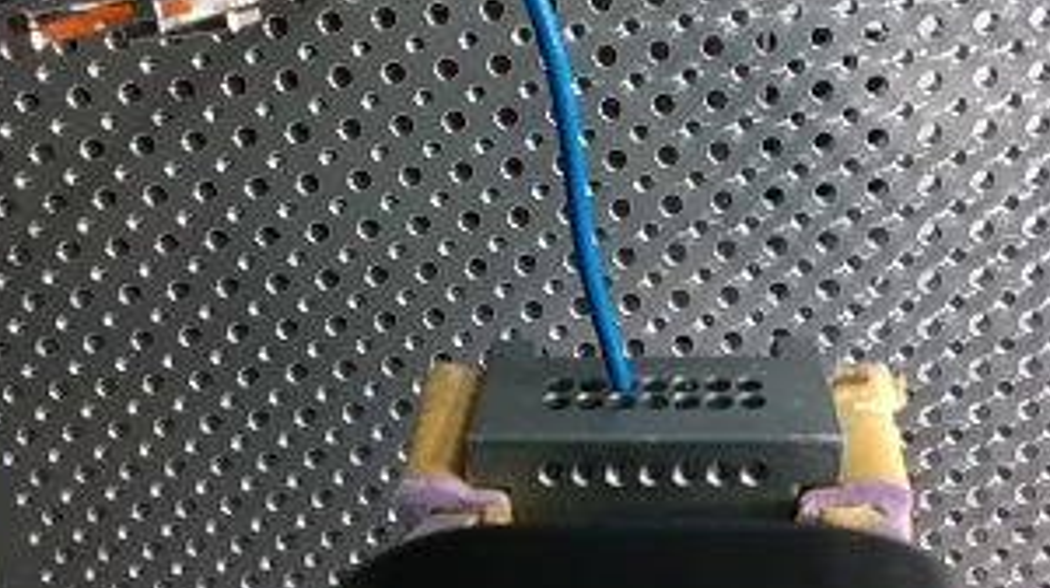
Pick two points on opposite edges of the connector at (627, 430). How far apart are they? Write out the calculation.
True size ≈ 4.1 cm
Edge pixels: (460, 430), (841, 430)
Size in pixels = 841 - 460 = 381 px
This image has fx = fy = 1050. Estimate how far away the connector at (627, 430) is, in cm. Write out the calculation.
Distance from the camera = focal length · true size / size in pixels = 1050 · 4.1 / 381 = 11.3 cm
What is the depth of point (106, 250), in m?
0.42
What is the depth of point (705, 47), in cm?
39.5
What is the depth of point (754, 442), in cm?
11.0
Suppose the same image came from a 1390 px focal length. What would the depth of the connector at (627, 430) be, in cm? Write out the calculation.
Distance from the camera = focal length · true size / size in pixels = 1390 · 4.1 / 381 = 15.0 cm
